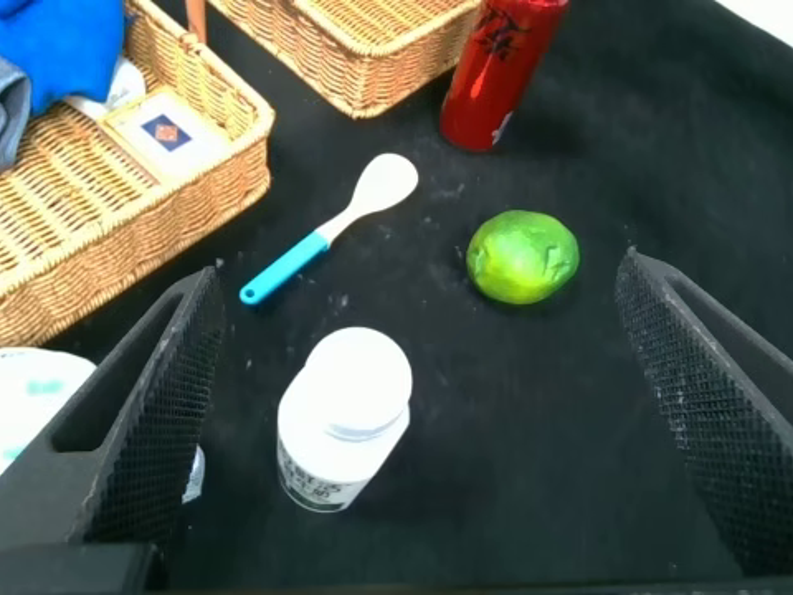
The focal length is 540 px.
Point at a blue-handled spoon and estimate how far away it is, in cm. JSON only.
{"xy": [389, 180], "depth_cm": 42.7}
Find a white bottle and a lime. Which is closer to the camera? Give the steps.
White bottle: pixel (344, 404), depth ≈ 19.1 cm
Lime: pixel (524, 258), depth ≈ 35.5 cm
Comparison: 19.1 < 35.5
Closer: white bottle
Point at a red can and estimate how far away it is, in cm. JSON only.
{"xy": [509, 40], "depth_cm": 38.1}
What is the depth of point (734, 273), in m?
0.451
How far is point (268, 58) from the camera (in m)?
0.481
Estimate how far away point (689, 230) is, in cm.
46.7
